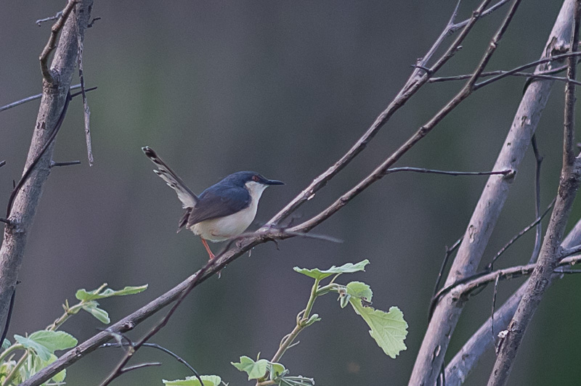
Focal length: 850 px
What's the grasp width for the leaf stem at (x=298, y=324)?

approx. 0.006 meters

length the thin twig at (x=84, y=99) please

approx. 0.093 meters

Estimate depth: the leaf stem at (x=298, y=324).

approx. 0.561 meters

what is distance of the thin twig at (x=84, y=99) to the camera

approx. 0.558 meters

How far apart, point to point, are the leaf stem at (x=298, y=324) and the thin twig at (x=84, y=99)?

approx. 0.206 meters

